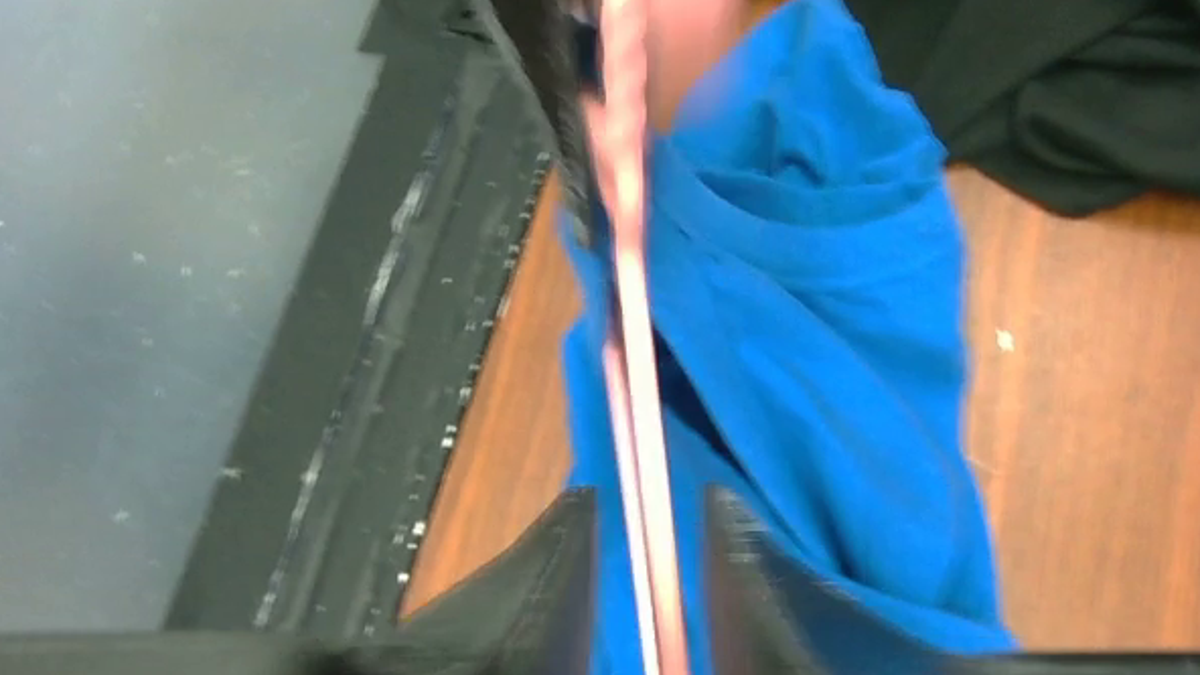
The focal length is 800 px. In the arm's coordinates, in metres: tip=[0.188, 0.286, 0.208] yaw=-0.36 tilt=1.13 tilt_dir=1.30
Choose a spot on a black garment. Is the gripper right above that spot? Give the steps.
Black garment: at (1091, 55)
Going straight down, the gripper lands at: (738, 560)
Gap right in the picture ≈ 0.155 m
Gap up in the picture ≈ 0.202 m
Picture right, in the arm's axes = (cos(yaw), sin(yaw)) = (cos(-0.36), sin(-0.36)) = (0.936, -0.352)
Picture up, in the arm's axes = (-sin(yaw), cos(yaw)) = (0.352, 0.936)
Move = gap right × picture right + gap up × picture up = 0.155 × (0.936, -0.352) + 0.202 × (0.352, 0.936) = (0.216, 0.135) m
Target = tip + move = (0.188, 0.286) + (0.216, 0.135) = (0.404, 0.421) m
Distance to move = √(0.216² + 0.135²) = 0.255 m
Lined up (within 0.02 m)? 0.255 ≥ 0.02, so no
